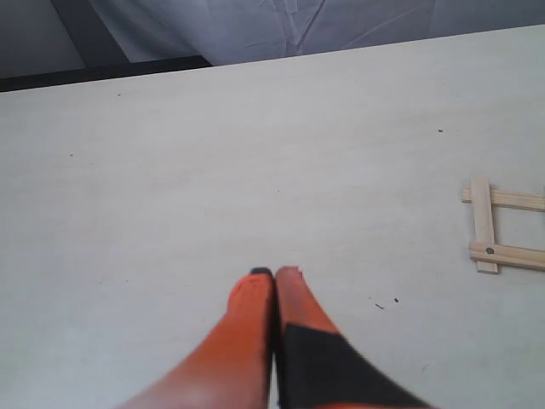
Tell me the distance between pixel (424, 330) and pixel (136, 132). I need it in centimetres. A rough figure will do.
44

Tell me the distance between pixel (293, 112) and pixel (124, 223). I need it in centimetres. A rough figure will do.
27

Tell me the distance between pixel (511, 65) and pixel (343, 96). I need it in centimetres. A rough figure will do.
24

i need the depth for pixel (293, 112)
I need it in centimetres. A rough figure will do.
59

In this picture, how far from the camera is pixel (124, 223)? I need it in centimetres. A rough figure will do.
50

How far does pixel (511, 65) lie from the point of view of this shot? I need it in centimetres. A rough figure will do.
61

